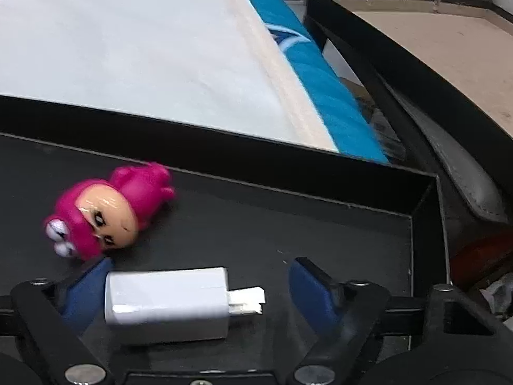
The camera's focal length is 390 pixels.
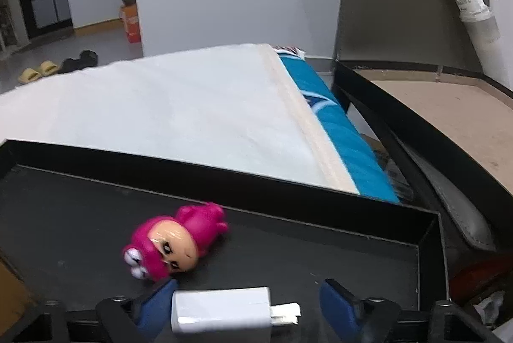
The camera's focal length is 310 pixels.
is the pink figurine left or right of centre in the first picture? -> left
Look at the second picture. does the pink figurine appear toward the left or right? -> left
